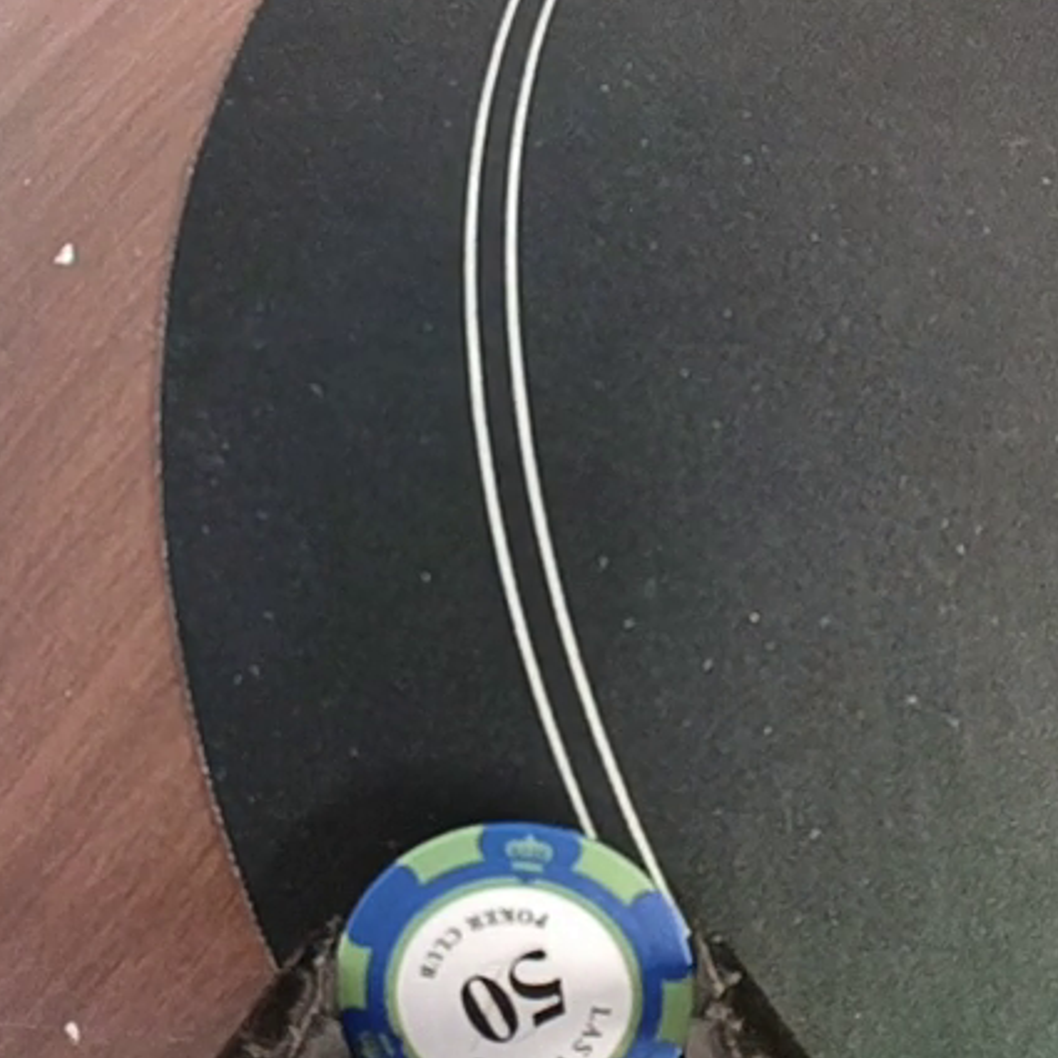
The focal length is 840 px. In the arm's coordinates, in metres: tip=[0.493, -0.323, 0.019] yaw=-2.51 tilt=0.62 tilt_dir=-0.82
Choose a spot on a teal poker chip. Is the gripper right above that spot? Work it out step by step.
Teal poker chip: at (514, 957)
Where the gripper would land: (515, 980)
Offset right in the image ≈ 0.000 m
Offset up in the image ≈ 0.006 m
Image right, in the arm's axes = (cos(yaw), sin(yaw)) = (cos(-2.51), sin(-2.51)) = (-0.807, -0.590)
Image up, in the arm's axes = (-sin(yaw), cos(yaw)) = (0.590, -0.807)
Move = offset right × image right + offset up × image up = 0.000 × (-0.807, -0.590) + 0.006 × (0.590, -0.807) = (0.004, -0.005) m
New position = tip + move = (0.493, -0.323) + (0.004, -0.005) = (0.497, -0.328) m
Length of the move = √(0.004² + (-0.005)²) = 0.006 m
Lined up (within 0.02 m)? 0.006 < 0.02, so yes
